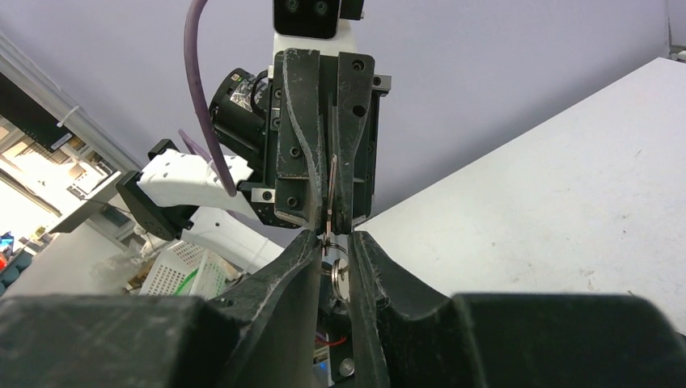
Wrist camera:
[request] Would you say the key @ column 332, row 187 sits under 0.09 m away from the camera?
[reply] no
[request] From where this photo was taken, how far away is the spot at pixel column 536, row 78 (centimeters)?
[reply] 71.4
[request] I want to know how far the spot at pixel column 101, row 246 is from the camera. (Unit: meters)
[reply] 2.524
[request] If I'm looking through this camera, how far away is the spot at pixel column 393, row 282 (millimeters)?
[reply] 87
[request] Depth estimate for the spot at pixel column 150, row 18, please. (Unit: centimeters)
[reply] 58.7
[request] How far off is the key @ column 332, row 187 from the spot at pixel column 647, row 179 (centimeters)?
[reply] 58.9
